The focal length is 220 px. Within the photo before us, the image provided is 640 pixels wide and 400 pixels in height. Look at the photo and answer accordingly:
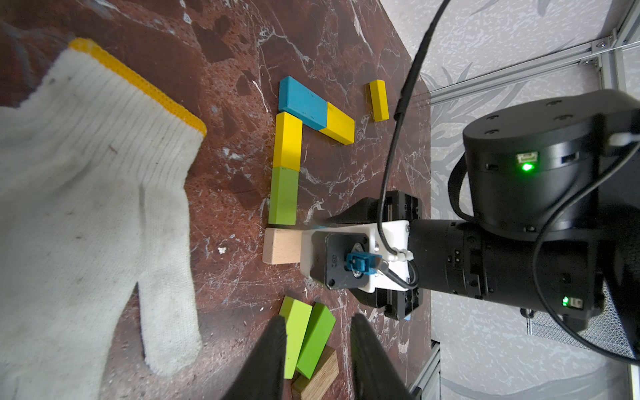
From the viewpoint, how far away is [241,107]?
0.626 ft

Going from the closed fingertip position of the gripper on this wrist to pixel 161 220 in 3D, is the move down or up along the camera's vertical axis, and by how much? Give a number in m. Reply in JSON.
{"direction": "up", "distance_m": 0.038}

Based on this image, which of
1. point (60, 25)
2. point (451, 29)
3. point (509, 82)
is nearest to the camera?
point (60, 25)

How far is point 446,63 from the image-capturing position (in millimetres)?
622

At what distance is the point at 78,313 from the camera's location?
0.111m

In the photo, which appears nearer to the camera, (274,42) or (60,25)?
(60,25)

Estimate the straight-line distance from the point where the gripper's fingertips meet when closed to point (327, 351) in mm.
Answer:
196

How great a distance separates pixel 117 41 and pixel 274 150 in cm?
12.1

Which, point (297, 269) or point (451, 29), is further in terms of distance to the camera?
point (451, 29)

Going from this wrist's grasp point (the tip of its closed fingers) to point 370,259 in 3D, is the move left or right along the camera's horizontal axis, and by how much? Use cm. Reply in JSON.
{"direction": "right", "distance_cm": 3.3}

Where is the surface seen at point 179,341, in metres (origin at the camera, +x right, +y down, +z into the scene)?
(-0.090, 0.086, 0.145)

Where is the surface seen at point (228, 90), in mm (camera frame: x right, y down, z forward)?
(-73, -82, 182)

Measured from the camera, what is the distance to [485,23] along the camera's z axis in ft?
1.629

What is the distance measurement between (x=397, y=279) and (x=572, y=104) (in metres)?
0.134

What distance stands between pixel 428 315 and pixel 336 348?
1.441 feet

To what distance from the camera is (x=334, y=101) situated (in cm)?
29.6

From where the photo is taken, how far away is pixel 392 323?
42.0cm

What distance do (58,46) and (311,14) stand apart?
237 millimetres

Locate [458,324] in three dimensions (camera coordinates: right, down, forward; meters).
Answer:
(0.411, 0.343, 0.657)

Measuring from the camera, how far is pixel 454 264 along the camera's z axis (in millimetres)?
166

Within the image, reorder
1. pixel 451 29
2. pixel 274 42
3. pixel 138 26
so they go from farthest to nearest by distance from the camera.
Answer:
pixel 451 29 → pixel 274 42 → pixel 138 26

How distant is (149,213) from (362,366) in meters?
0.135

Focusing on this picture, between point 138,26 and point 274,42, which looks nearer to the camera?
point 138,26

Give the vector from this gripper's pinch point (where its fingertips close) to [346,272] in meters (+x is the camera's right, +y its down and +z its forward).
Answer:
(0.018, -0.007, 0.048)

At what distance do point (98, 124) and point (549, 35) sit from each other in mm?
824

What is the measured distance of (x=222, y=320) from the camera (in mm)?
173

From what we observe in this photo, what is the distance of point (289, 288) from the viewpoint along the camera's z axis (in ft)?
0.743
